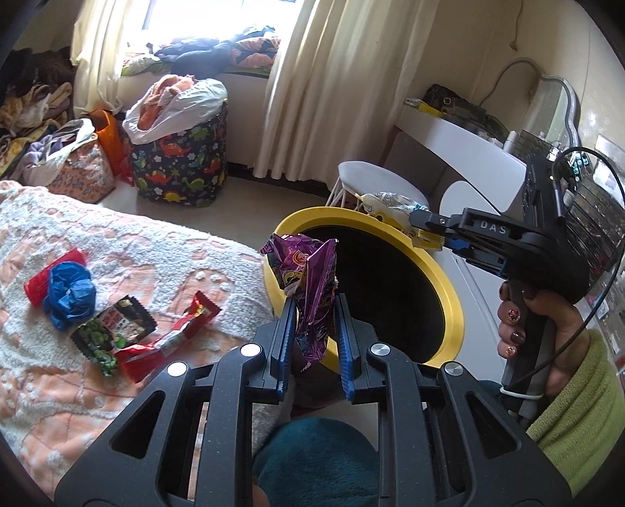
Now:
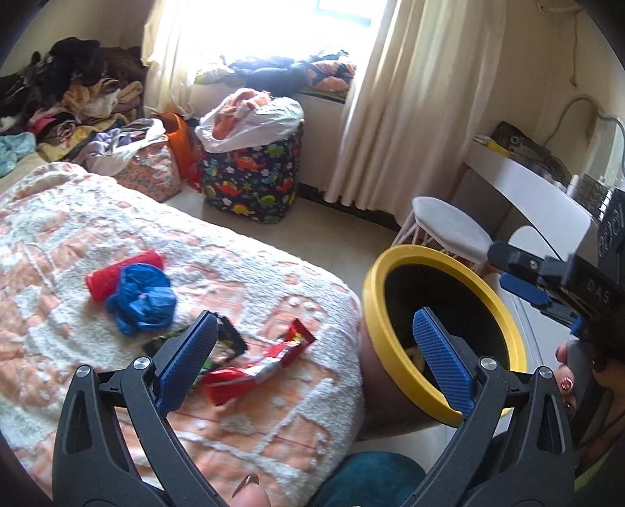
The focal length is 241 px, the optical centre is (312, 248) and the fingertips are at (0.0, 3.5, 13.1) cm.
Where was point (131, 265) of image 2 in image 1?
[57, 265]
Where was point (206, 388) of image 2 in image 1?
[123, 366]
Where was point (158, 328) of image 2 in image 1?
[82, 318]
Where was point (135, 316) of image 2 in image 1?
[63, 310]
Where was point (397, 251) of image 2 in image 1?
[305, 213]
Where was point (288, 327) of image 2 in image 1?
[193, 300]
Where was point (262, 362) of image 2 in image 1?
[167, 336]
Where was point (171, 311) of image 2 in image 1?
[92, 300]
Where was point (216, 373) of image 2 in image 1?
[126, 349]
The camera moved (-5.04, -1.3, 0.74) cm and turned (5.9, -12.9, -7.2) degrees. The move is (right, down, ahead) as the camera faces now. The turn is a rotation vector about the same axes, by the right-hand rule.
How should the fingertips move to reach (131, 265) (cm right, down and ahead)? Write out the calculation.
Match in image 1: (57, 265)
Lens distortion: too large to triangulate
Estimated depth ≈ 18.6 cm
Right of the camera ≈ -17.6 cm
Down from the camera ≈ 1.6 cm
Offset = (right, down, depth) − fingertips = (-17.6, 1.6, 18.6) − (0.0, 3.5, 13.1) = (-17.6, -1.9, 5.5) cm
Is that point where the fingertips would close? no
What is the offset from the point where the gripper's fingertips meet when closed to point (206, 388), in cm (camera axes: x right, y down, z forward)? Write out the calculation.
Match in image 1: (123, 366)
Lens distortion: large, but it has little effect on this depth
Corrected for the turn = (123, 366) rotated by (-5.9, 12.9, 7.2) degrees = (179, 359)
Parallax in y = 359 − 388 = -29 px
Pixels from centre = 359 − 248 = 111 px
Depth = (focal length × move down − pixels from centre × move ahead) ÷ parallax = (241 × (-1.3) − 111 × 0.74) ÷ (-29) = (-313.3 − 82.14) ÷ (-29) = -395.44 ÷ (-29) = 13.6 cm
Right of the camera ≈ -7.4 cm
Down from the camera ≈ 9.8 cm
Offset = (right, down, depth) − fingertips = (-7.4, 9.8, 13.6) − (0.0, 3.5, 13.1) = (-7.4, 6.3, 0.5) cm
Is that point where the fingertips would close? no
